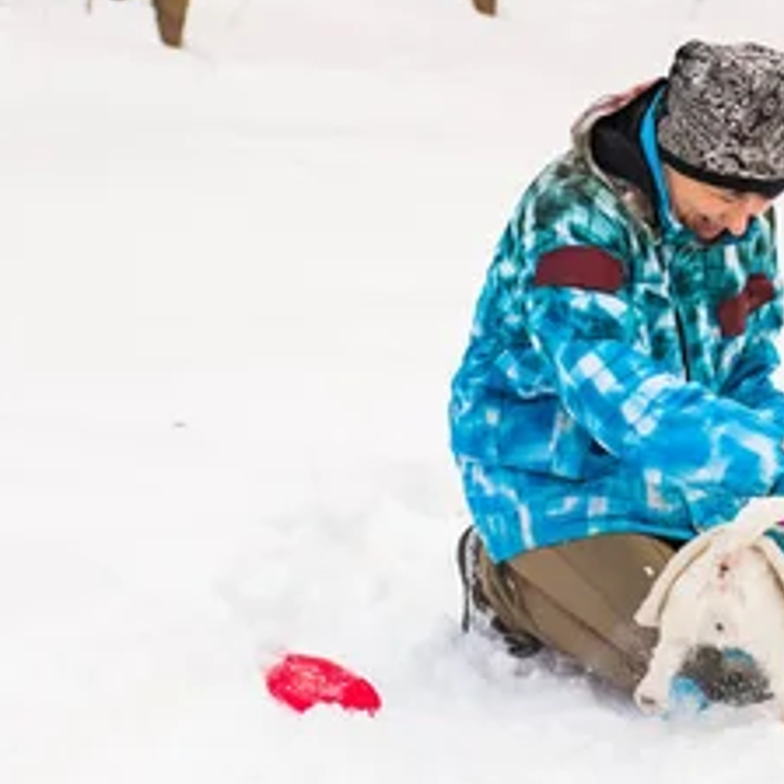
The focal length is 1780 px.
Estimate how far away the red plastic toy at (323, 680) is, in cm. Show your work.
Edges: (264, 678), (378, 693)
Actual size ≈ 19.0 cm
Apparent size = √((378 - 264)² + (693 - 678)²) = 115 px
Distance from the camera = focal length × actual size / apparent size = 1780 × 19.0 / 115 = 294.1 cm
